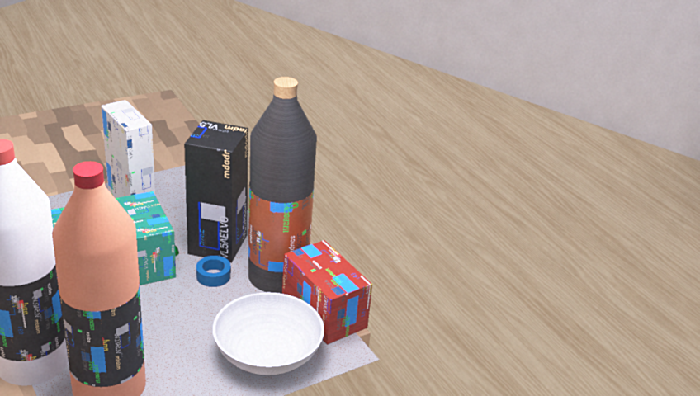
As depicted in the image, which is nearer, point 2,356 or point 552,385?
point 2,356

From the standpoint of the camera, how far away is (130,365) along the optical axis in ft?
3.428

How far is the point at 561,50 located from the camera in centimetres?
378.3

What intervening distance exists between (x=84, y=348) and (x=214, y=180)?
0.327m

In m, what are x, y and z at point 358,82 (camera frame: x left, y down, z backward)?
(-0.039, -0.516, -4.007)

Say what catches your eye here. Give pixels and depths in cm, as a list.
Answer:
- box [216,189]: 125.6 cm
- bottle [280,186]: 117.0 cm

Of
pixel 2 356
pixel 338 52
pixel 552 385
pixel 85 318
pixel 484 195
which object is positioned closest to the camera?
pixel 85 318

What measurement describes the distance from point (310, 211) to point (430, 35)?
302.9 centimetres

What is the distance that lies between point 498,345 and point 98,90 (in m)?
2.082

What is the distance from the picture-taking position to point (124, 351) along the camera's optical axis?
1.026 meters

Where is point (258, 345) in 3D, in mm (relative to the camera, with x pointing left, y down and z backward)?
(120, 193, -1172)

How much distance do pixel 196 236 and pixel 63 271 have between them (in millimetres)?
358

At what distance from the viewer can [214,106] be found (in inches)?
146.17

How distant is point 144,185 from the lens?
4.380ft

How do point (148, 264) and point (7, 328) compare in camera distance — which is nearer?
point (7, 328)

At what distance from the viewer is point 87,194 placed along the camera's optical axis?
92.9cm

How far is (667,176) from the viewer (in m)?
3.511

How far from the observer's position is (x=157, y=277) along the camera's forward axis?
1.267 metres
